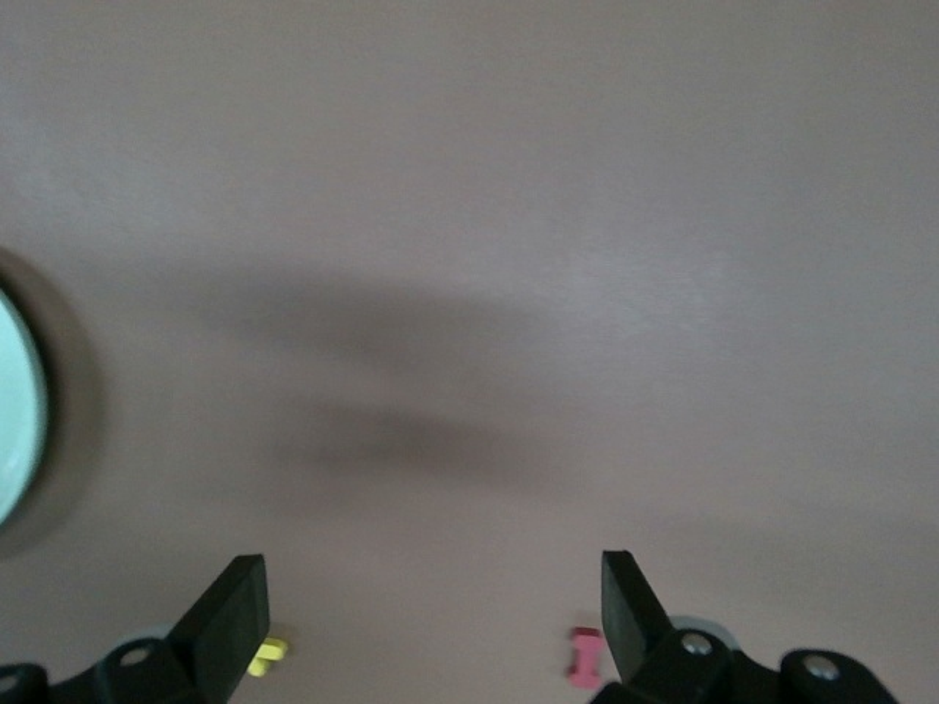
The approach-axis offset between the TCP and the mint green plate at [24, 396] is 157 mm.
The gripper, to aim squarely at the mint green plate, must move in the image up.
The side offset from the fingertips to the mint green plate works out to 239 mm to the left.
